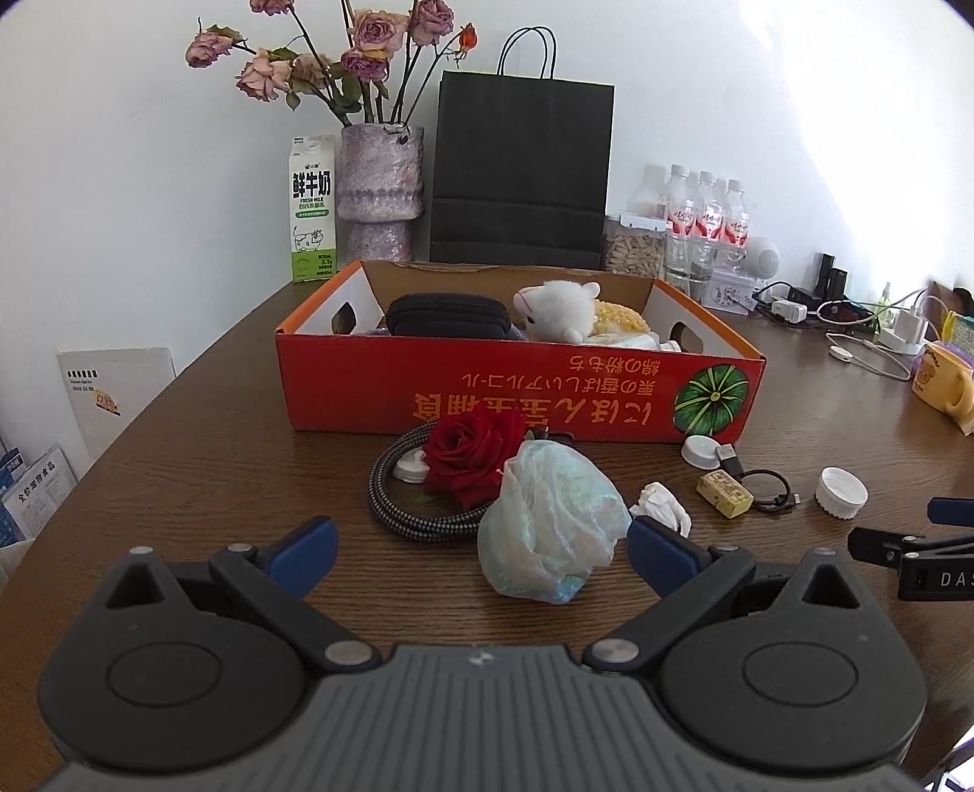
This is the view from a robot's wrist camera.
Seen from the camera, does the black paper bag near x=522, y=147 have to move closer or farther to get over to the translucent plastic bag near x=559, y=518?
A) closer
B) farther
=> A
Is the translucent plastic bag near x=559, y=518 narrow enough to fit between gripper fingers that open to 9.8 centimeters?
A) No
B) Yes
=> B
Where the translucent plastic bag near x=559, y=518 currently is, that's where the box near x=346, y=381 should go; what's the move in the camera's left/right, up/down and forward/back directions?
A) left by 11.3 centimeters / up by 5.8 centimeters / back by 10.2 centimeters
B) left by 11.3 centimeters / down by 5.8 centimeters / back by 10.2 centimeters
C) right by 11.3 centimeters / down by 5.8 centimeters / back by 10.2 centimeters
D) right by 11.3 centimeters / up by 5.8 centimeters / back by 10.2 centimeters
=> C
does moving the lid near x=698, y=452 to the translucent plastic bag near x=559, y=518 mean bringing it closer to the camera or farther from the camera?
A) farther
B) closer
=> B
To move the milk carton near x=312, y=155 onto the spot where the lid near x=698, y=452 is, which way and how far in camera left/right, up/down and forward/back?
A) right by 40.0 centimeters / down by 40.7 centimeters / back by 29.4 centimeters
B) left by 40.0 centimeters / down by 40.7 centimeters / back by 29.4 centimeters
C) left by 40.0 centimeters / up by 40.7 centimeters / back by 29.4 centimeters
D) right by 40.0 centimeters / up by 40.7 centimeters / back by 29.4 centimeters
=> A
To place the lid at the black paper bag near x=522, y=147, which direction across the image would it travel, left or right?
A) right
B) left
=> B
